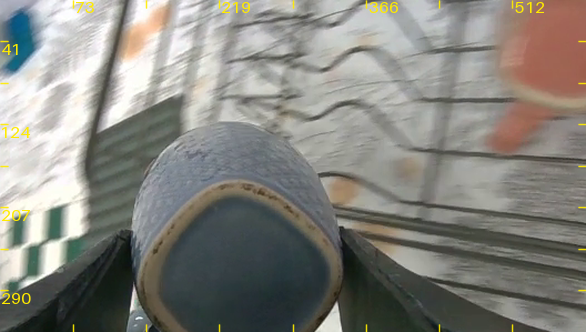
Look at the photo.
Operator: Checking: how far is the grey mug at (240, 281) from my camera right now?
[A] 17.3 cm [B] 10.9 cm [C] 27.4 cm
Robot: B
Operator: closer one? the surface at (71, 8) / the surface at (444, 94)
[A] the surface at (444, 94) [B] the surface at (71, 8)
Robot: A
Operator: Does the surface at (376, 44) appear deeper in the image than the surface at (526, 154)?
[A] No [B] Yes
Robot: B
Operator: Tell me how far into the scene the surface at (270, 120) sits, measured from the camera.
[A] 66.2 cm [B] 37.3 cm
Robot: B
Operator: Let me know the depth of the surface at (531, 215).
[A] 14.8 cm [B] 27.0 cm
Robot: B
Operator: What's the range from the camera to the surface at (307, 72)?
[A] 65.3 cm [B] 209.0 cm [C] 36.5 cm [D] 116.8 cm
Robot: C
